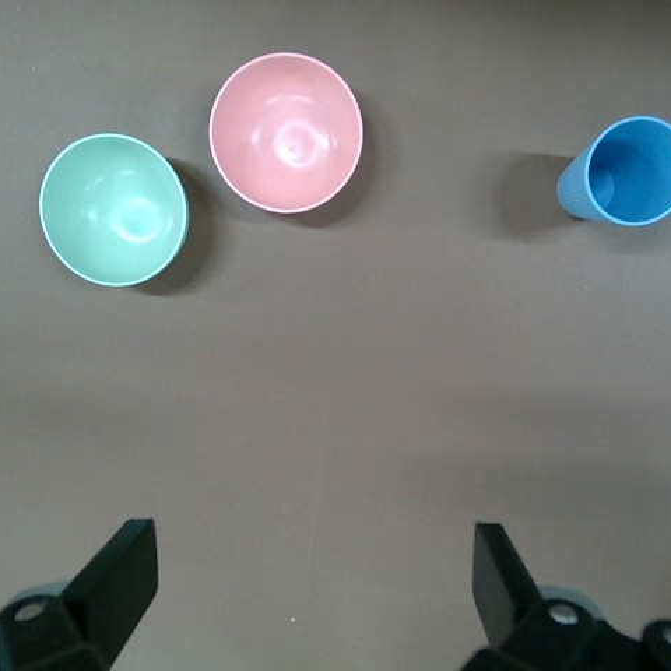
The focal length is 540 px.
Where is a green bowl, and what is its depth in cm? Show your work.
Pixel: (111, 199)
Opposite edges: (113, 134), (113, 285)
Apparent size = 285 − 134 = 151 px
Physical size ≈ 13.6 cm
Depth = focal length × physical size / apparent size = 540 × 13.6 / 151 = 48.6 cm
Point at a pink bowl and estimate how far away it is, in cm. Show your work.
Pixel: (285, 122)
Opposite edges: (230, 76), (342, 188)
Apparent size = √((342 − 230)² + (188 − 76)²) = 158 px
Physical size ≈ 13.6 cm
Depth = focal length × physical size / apparent size = 540 × 13.6 / 158 = 46.5 cm
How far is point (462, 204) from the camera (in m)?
0.529
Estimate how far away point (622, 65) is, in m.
0.505
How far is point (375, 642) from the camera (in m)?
0.601
